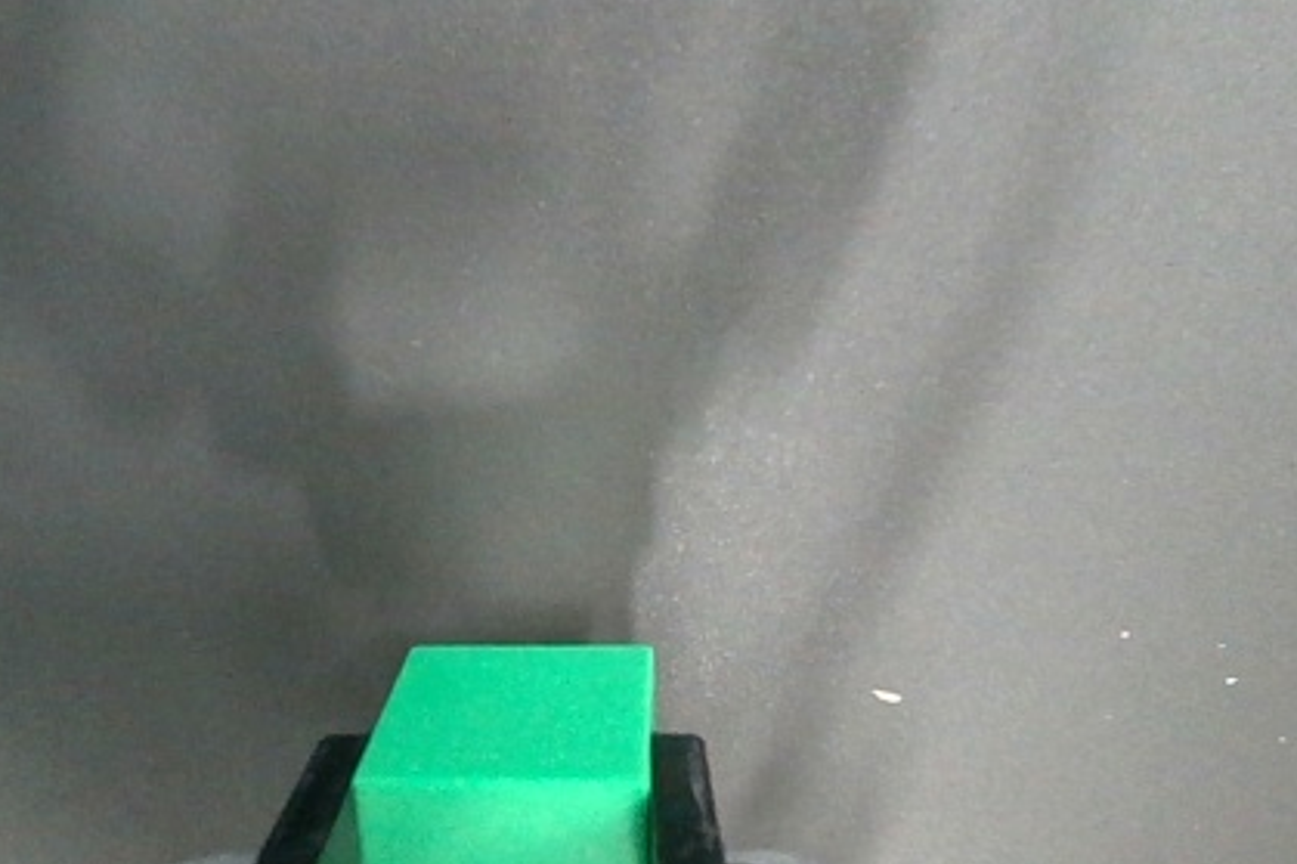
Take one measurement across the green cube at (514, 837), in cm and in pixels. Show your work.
Physical span ≈ 3.4 cm
Edge pixels: (360, 837), (648, 837)
Span in pixels = 648 - 360 = 288 px
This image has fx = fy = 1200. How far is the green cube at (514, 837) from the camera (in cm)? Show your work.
Distance = focal length × physical span / span in pixels = 1200 × 3.4 / 288 = 14.2 cm
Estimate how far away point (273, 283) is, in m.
0.177
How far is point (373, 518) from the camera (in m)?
0.192
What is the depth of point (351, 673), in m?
0.202
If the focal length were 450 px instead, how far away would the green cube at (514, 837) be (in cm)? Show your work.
Distance = focal length × physical span / span in pixels = 450 × 3.4 / 288 = 5.3 cm
